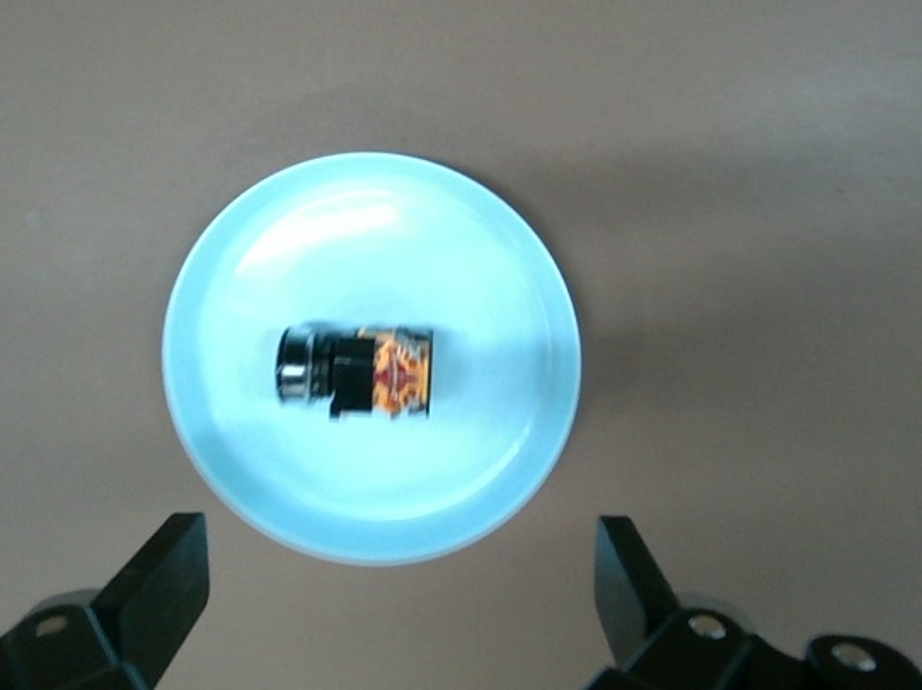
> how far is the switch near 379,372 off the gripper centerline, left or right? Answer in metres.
Left by 0.017 m
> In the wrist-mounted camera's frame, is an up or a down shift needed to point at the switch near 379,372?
Up
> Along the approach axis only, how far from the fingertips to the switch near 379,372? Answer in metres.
0.121 m
